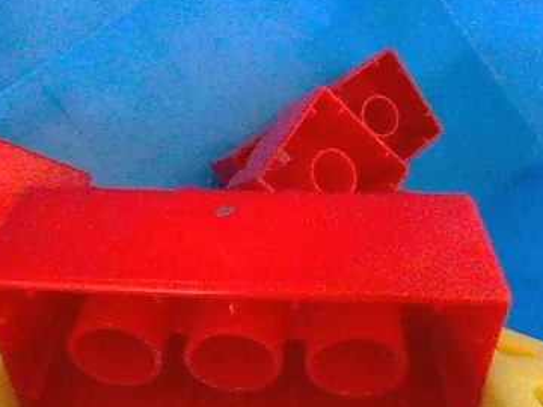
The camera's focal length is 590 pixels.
If your gaze crosses the photo side to side and lands on the held red brick at (245, 314) later than the sorted red bricks at (335, 142), which edge is it heading toward, left or right?
left

In the camera image, which one lacks the other on its left side: the held red brick at (245, 314) or the sorted red bricks at (335, 142)?
the held red brick

A robot reported the held red brick at (245, 314) as the less distant object compared with the sorted red bricks at (335, 142). Was that report accurate?
yes

If the sorted red bricks at (335, 142) and the held red brick at (245, 314) were towed in a line straight toward the camera, would the sorted red bricks at (335, 142) be in front?
no

